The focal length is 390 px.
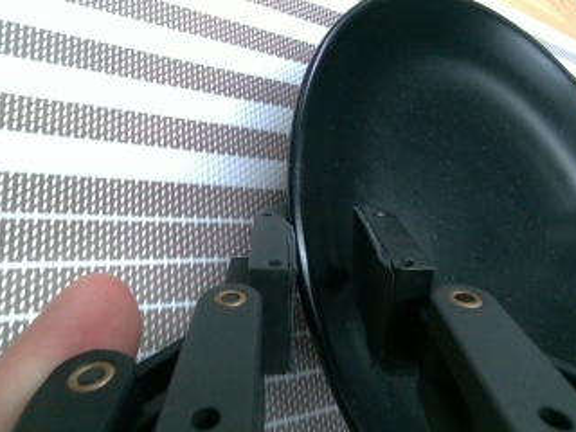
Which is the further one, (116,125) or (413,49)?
(413,49)

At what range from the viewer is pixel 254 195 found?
13.6 centimetres

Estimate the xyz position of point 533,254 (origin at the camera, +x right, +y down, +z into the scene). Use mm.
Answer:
(113, 18, 179)

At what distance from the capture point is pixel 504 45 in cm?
18.5

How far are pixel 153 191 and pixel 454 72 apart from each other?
0.143 m

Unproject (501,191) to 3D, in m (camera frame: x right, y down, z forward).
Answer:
(0.099, -0.011, 0.181)

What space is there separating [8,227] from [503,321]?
0.112 m

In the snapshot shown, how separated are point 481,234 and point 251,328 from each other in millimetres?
138

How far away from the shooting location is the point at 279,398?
123 millimetres

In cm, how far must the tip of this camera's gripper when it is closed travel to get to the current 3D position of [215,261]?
3.5

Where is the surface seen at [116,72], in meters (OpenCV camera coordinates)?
(-0.054, -0.045, 0.121)

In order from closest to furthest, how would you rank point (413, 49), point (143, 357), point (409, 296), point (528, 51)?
1. point (409, 296)
2. point (143, 357)
3. point (413, 49)
4. point (528, 51)

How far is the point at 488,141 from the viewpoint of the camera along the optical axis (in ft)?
0.606

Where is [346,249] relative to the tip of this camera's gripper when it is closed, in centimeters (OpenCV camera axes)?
(0.7, 0.2, 0.0)

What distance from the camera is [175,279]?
0.380 feet

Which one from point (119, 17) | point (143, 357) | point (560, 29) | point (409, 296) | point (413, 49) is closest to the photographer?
point (409, 296)

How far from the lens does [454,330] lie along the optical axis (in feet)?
0.201

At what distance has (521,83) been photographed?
0.194 meters

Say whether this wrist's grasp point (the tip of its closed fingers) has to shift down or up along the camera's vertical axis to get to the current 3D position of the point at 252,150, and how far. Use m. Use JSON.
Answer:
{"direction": "up", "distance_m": 0.031}

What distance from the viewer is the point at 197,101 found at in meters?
0.133

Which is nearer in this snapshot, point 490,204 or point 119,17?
point 119,17

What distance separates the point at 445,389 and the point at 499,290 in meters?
0.115

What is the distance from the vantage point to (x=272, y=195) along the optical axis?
14.0cm

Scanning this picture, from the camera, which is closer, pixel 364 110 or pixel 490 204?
pixel 364 110

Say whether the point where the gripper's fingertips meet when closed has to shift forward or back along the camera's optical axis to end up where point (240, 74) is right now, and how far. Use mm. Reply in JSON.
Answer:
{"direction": "forward", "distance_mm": 31}

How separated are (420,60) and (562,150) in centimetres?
9.7

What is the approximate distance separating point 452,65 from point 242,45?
0.318 ft
